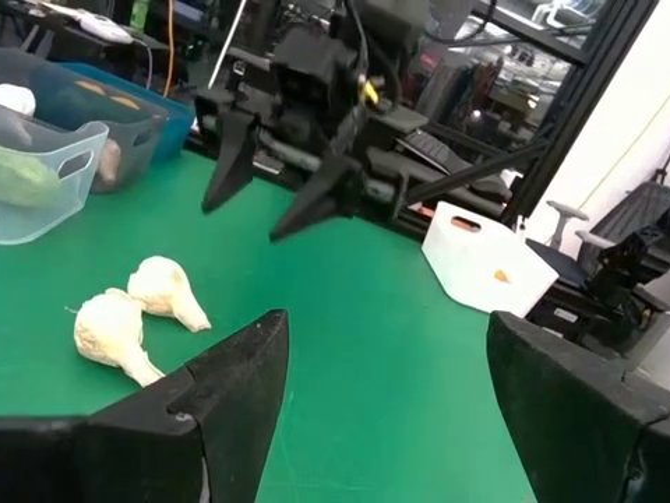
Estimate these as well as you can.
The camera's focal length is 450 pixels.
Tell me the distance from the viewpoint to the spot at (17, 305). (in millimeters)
311
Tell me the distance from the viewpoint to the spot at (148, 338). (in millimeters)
331
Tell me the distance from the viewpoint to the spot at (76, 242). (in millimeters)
400
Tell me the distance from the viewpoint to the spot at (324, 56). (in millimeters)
304
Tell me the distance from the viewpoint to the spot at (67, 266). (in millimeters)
369
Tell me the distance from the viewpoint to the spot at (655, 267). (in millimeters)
778
